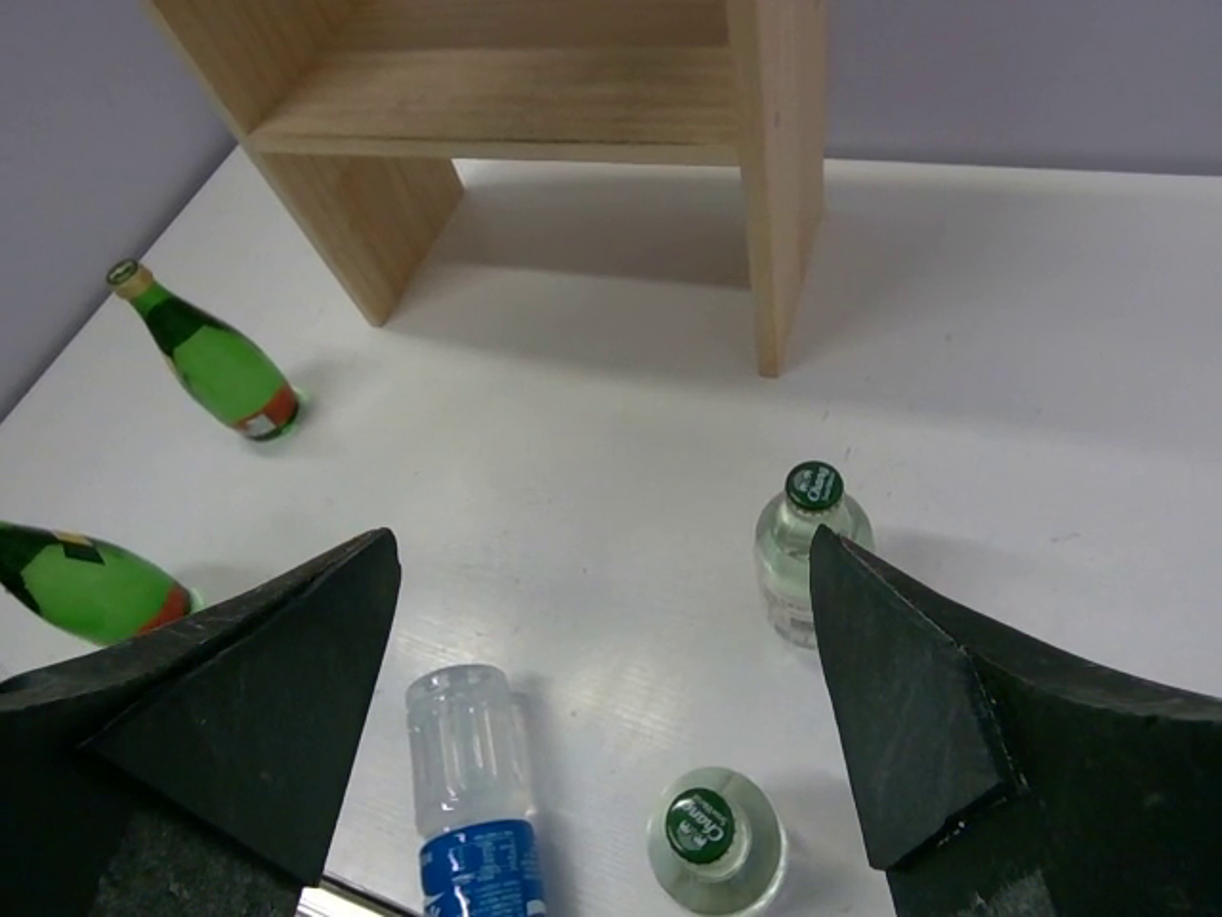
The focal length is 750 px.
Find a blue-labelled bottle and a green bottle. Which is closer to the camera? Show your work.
Blue-labelled bottle: pixel (468, 746), depth: about 44.3 cm
Green bottle: pixel (218, 363), depth: about 60.5 cm
Comparison: 44.3 < 60.5
Closer to the camera: blue-labelled bottle
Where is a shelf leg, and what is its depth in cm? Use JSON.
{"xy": [778, 37], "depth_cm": 40.7}
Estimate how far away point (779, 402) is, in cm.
58.7
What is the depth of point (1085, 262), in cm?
59.7
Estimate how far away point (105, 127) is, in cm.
83.3
